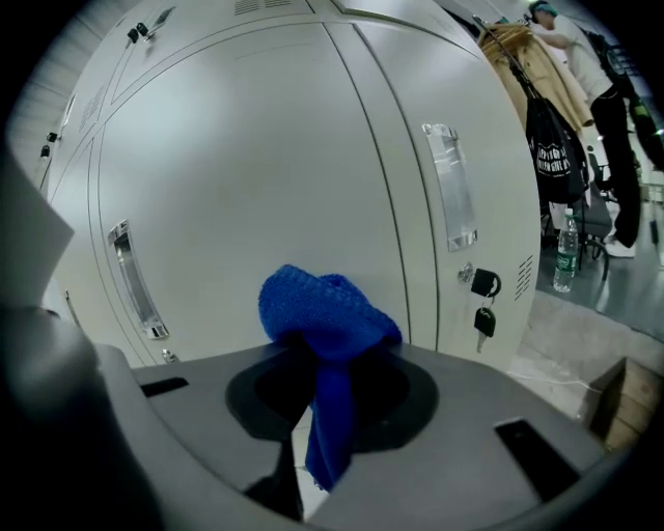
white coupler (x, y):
Not in frame.
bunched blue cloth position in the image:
(327, 311)
